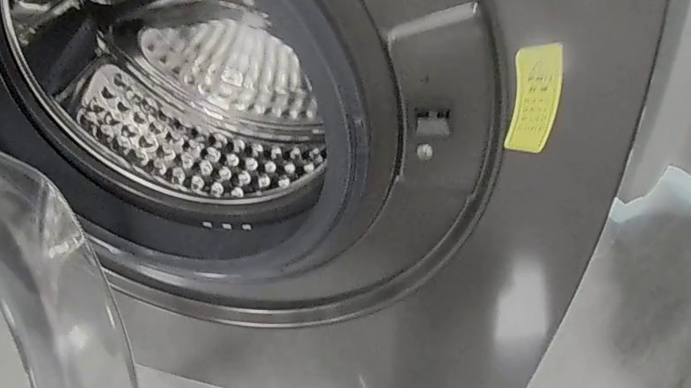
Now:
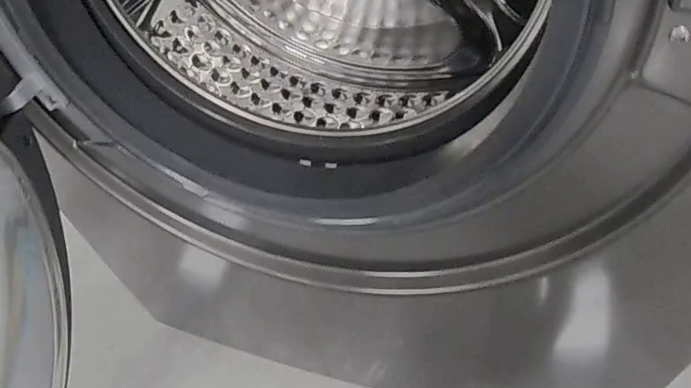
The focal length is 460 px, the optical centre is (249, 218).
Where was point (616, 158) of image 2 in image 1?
[402, 232]
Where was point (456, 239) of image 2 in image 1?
[310, 286]
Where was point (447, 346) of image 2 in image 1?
[333, 365]
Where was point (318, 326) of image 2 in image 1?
[232, 352]
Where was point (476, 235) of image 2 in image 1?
[323, 284]
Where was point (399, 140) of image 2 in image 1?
[271, 209]
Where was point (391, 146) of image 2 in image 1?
[265, 213]
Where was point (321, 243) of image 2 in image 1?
[217, 290]
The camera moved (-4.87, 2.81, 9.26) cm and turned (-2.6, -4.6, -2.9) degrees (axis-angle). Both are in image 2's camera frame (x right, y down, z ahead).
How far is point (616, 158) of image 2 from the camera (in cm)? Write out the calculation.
Same point in image 1: (402, 232)
Lens distortion: too large to triangulate
Estimated depth ~ 16.8 cm
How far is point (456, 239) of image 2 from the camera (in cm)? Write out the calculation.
Same point in image 1: (310, 286)
Lens distortion: too large to triangulate
Estimated depth ~ 25.6 cm
